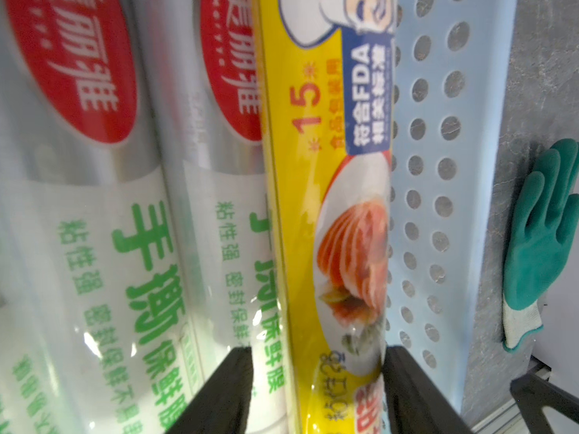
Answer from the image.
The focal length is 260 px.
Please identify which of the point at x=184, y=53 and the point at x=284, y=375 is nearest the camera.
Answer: the point at x=184, y=53
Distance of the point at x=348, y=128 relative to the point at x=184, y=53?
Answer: about 5.3 cm
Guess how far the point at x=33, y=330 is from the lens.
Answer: about 8.2 cm
